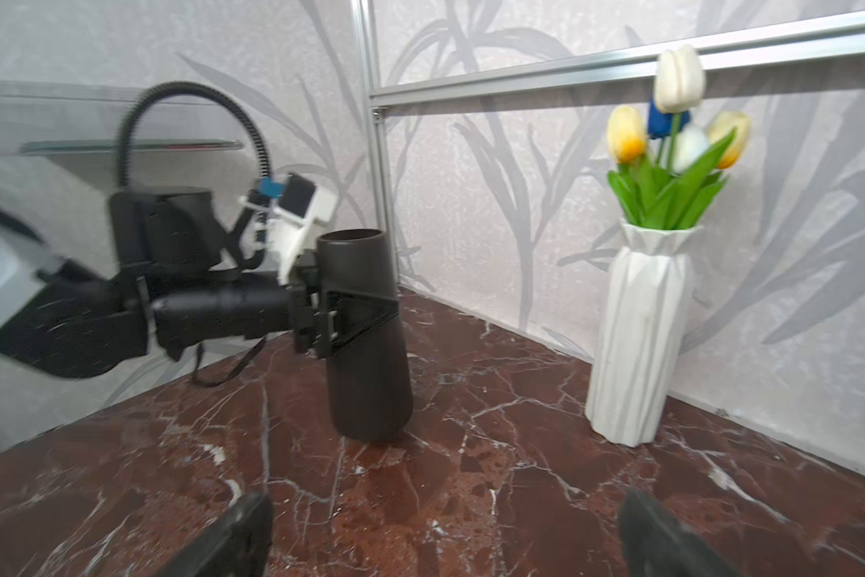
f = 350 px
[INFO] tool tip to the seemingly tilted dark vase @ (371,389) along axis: 25 cm
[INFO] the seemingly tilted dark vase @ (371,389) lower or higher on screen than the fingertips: higher
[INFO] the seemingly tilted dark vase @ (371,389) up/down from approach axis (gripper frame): down 17 cm
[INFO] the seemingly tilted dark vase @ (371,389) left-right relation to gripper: left
